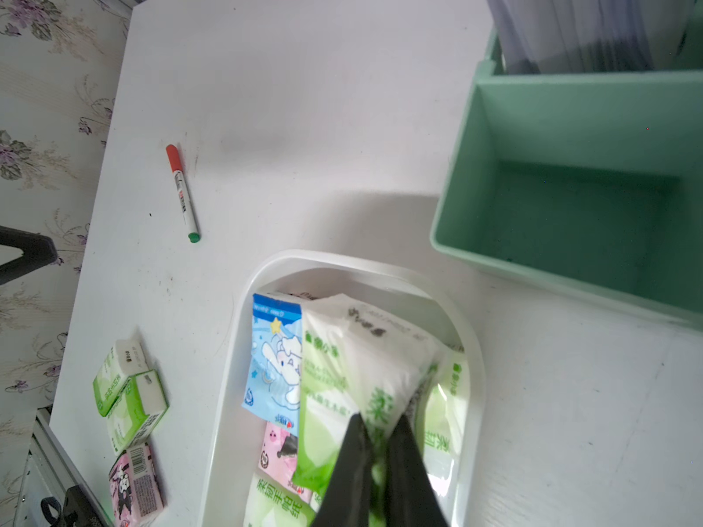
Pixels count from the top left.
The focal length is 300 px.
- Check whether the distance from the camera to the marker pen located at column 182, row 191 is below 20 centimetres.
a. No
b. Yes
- a
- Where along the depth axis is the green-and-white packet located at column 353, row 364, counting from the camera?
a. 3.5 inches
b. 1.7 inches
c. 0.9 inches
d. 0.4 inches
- a
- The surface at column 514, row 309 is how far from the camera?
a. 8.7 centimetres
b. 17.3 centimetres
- b
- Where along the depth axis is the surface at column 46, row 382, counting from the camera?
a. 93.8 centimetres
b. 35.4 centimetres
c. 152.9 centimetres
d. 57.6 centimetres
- d
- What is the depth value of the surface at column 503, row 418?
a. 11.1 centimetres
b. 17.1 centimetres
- b
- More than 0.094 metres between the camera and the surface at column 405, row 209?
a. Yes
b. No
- a
